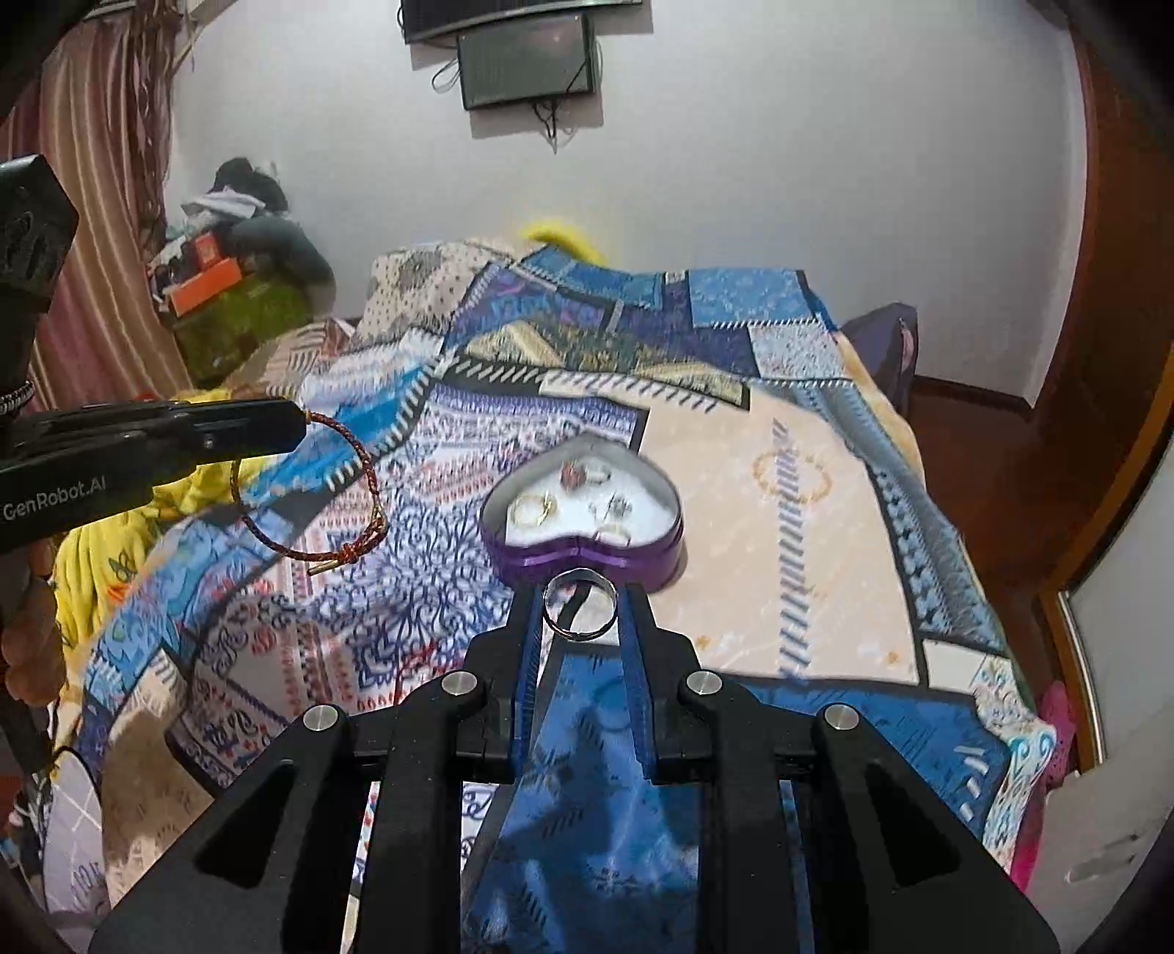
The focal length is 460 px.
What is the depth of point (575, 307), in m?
0.668
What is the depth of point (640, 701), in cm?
8.1
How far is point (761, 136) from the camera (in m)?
0.961
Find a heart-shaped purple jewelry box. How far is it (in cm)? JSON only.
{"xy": [650, 564], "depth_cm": 20.8}
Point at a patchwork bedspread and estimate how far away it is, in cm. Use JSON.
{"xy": [825, 581], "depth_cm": 20.0}
